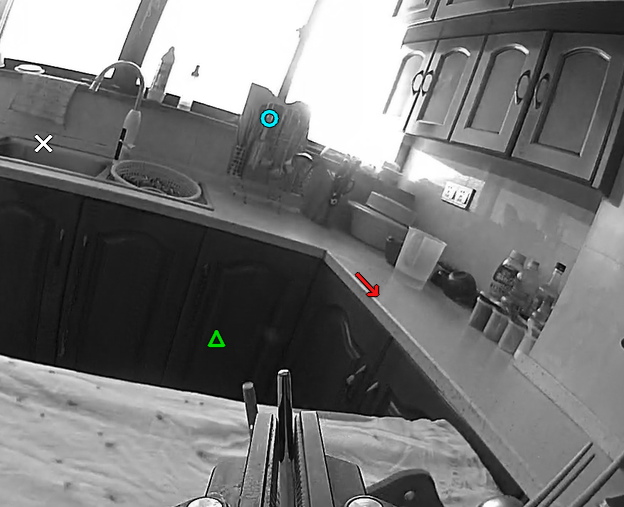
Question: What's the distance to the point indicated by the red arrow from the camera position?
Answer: 1.06 meters.

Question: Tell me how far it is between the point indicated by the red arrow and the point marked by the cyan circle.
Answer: 0.78 meters.

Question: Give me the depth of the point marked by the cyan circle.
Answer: 1.50 meters.

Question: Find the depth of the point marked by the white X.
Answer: 1.39 meters.

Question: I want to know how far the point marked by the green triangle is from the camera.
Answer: 1.30 meters.

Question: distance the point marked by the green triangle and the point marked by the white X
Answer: 0.99 meters.

